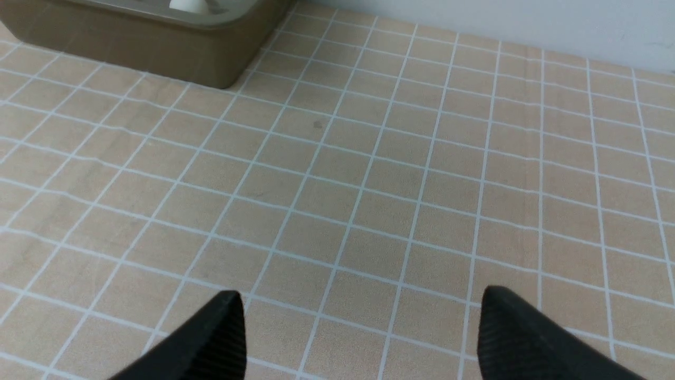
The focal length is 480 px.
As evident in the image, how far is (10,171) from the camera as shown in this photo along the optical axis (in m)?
0.387

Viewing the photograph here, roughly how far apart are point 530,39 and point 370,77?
20.0 centimetres

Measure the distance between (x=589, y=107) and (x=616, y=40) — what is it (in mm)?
101

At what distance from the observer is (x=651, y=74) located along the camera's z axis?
0.528m

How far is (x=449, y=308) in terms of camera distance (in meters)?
0.330

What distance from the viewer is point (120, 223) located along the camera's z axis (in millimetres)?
360

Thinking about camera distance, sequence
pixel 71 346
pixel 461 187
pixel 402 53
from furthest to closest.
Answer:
pixel 402 53
pixel 461 187
pixel 71 346

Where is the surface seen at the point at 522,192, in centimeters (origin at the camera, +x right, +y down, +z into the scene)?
(14.7, -0.5, 40.4)

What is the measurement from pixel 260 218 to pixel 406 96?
0.669 ft

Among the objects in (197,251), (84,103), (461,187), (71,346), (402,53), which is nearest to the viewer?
(71,346)

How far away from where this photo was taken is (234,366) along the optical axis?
0.105 m

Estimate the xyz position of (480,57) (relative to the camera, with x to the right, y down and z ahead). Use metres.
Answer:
(0.146, -0.156, 0.531)

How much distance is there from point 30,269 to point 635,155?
1.652 ft

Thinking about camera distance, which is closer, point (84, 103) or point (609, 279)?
point (609, 279)

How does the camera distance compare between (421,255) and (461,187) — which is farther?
(461,187)

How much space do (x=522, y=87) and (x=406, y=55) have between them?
5.01 inches

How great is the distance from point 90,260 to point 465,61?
1.344ft

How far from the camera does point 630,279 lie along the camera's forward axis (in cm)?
35.4

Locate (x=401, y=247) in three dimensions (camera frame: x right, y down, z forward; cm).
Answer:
(4.1, 3.7, 36.1)

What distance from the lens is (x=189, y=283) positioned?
0.331m

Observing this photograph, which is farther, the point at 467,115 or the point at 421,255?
the point at 467,115

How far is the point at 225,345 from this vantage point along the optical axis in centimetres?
9.9

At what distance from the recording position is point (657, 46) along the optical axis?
514mm
